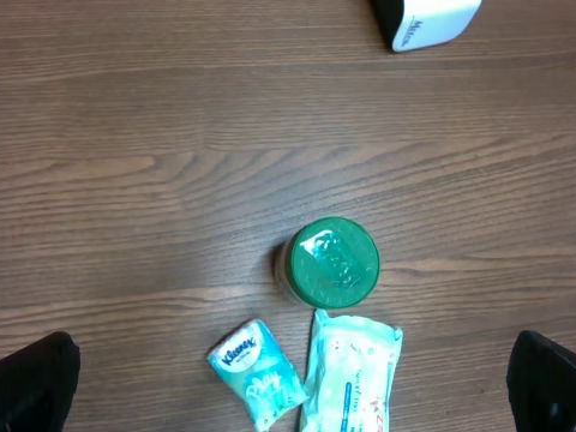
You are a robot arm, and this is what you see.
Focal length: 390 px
Nearer to camera: the point at (550, 124), or the point at (405, 22)?
point at (405, 22)
Tell me how far into the scene the point at (408, 387) sits, measured from the camera. (Unit: mm)
350
Distance, the point at (426, 330) to the point at (114, 347) (mm)?
275
How far is the point at (114, 347) from me, looking through this camera (mm)?
317
Depth of the point at (539, 150) from the viewer (mm)?
422
how far is it the point at (408, 387) to the point at (550, 124)
(Unit: mm)
323
What distance separates the point at (453, 233) from the point at (405, 22) (mm)?
210
